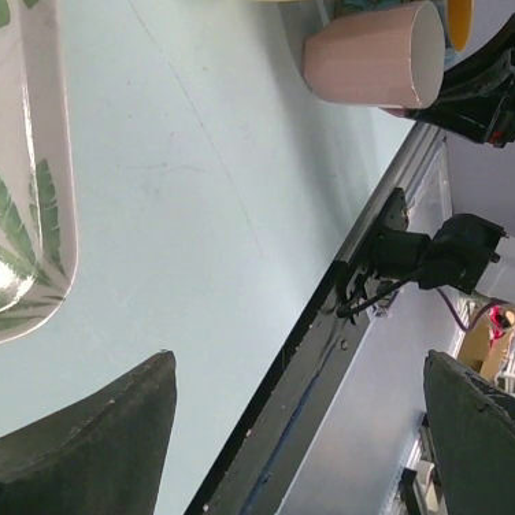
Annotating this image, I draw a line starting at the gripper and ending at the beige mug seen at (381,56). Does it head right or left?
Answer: right
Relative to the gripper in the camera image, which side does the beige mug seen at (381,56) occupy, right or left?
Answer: right
